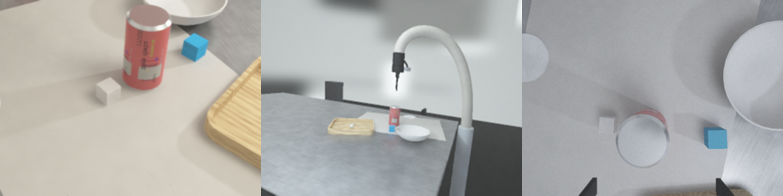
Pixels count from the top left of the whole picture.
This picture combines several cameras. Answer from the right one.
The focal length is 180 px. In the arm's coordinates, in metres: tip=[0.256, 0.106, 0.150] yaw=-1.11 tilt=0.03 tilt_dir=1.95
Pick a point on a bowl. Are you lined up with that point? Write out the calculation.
Bowl: pixel (757, 75)
Going straight down, the gripper lands at: (658, 144)
Offset right in the image: about 0.176 m
Offset up in the image: about 0.094 m
Image right, in the arm's axes = (cos(yaw), sin(yaw)) = (cos(-1.11), sin(-1.11)) = (0.445, -0.896)
Image up, in the arm's axes = (-sin(yaw), cos(yaw)) = (0.896, 0.445)
Move = offset right * image right + offset up * image up = 0.176 * (0.445, -0.896) + 0.094 * (0.896, 0.445) = (0.163, -0.116) m
Goal = tip + move = (0.256, 0.106) + (0.163, -0.116) = (0.419, -0.010) m
Length of the move = sqrt(0.163^2 + (-0.116)^2) = 0.200 m
Lined up (within 0.02 m)? 0.200 >= 0.02, so no
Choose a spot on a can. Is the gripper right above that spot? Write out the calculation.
Can: pixel (643, 139)
Going straight down, the gripper lands at: (658, 144)
Offset right in the image: about -0.018 m
Offset up in the image: about 0.006 m
Image right, in the arm's axes = (cos(yaw), sin(yaw)) = (cos(-1.11), sin(-1.11)) = (0.445, -0.896)
Image up, in the arm's axes = (-sin(yaw), cos(yaw)) = (0.896, 0.445)
Move = offset right * image right + offset up * image up = -0.018 * (0.445, -0.896) + 0.006 * (0.896, 0.445) = (-0.003, 0.019) m
Goal = tip + move = (0.256, 0.106) + (-0.003, 0.019) = (0.253, 0.125) m
Length of the move = sqrt((-0.003)^2 + 0.019^2) = 0.019 m
Lined up (within 0.02 m)? 0.019 < 0.02, so yes
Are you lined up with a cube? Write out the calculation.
Cube: pixel (715, 138)
Going straight down, the gripper lands at: (658, 144)
Offset right in the image: about 0.092 m
Offset up in the image: about -0.012 m (as if seen from straight overhead; perspective puts the point's pixel above the landing spot)
Image right, in the arm's axes = (cos(yaw), sin(yaw)) = (cos(-1.11), sin(-1.11)) = (0.445, -0.896)
Image up, in the arm's axes = (-sin(yaw), cos(yaw)) = (0.896, 0.445)
Move = offset right * image right + offset up * image up = 0.092 * (0.445, -0.896) + (-0.012) * (0.896, 0.445) = (0.030, -0.088) m
Goal = tip + move = (0.256, 0.106) + (0.030, -0.088) = (0.286, 0.018) m
Length of the move = sqrt(0.030^2 + (-0.088)^2) = 0.093 m
Lined up (within 0.02 m)? 0.093 >= 0.02, so no
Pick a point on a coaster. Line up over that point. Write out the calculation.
Coaster: pixel (533, 57)
Going straight down, the gripper lands at: (658, 144)
Offset right in the image: about -0.239 m
Offset up in the image: about 0.132 m
Image right, in the arm's axes = (cos(yaw), sin(yaw)) = (cos(-1.11), sin(-1.11)) = (0.445, -0.896)
Image up, in the arm's axes = (-sin(yaw), cos(yaw)) = (0.896, 0.445)
Move = offset right * image right + offset up * image up = -0.239 * (0.445, -0.896) + 0.132 * (0.896, 0.445) = (0.012, 0.273) m
Goal = tip + move = (0.256, 0.106) + (0.012, 0.273) = (0.268, 0.379) m
Length of the move = sqrt(0.012^2 + 0.273^2) = 0.273 m
Lined up to begin with (within 0.02 m)? 0.273 >= 0.02, so no
